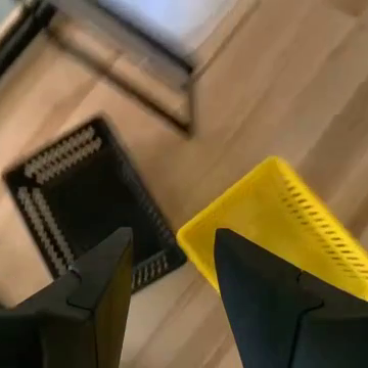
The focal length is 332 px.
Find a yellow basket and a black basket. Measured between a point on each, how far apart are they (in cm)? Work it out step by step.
Yellow basket: pixel (290, 240), depth ~ 33.3 cm
Black basket: pixel (92, 205), depth ~ 35.1 cm
Offset in the image plane ~ 20.6 cm
Depth offset = 35.1 - 33.3 = 1.8 cm
Total distance = sqrt(offset in the image plane**2 + depth offset**2) = sqrt(20.6**2 + 1.8**2) = 20.7 cm
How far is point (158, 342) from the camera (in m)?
0.34
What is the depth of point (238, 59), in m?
0.36
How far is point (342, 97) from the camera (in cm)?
34.7
